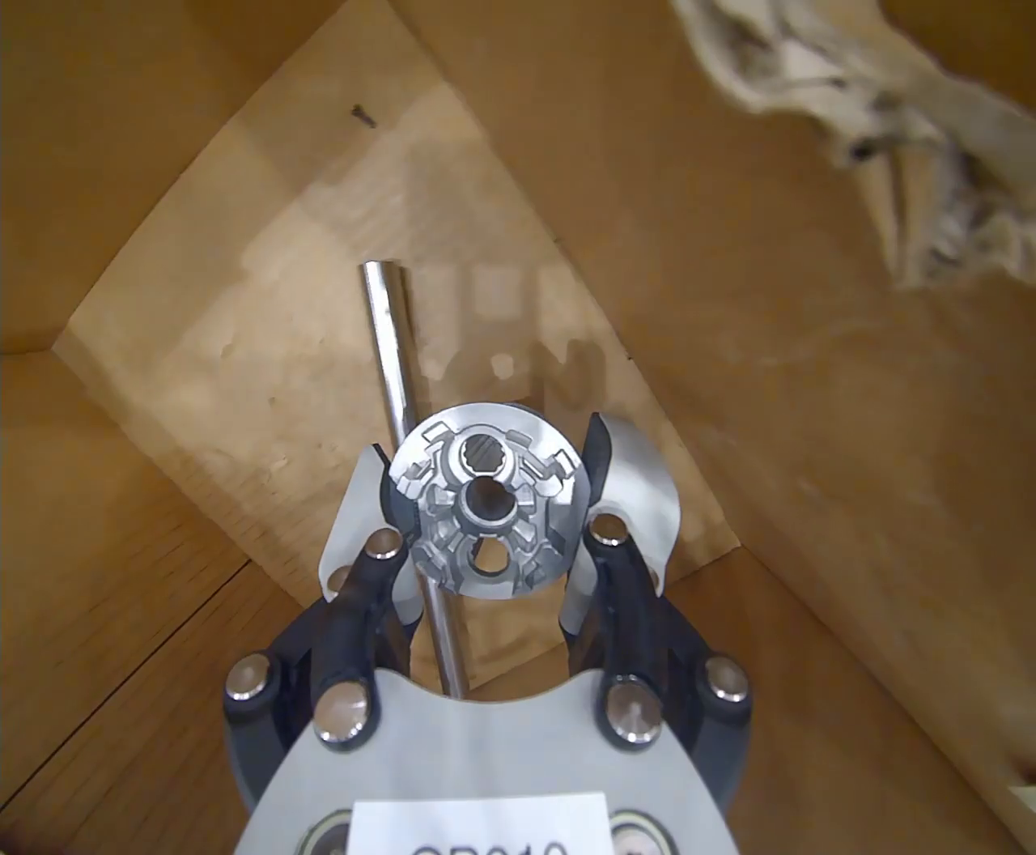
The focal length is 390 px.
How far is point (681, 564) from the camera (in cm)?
20.0
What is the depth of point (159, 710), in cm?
13.8
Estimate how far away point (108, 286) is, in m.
0.165
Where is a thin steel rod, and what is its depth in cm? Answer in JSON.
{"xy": [393, 348], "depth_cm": 15.9}
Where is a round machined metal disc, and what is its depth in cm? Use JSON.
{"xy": [486, 508], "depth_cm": 10.4}
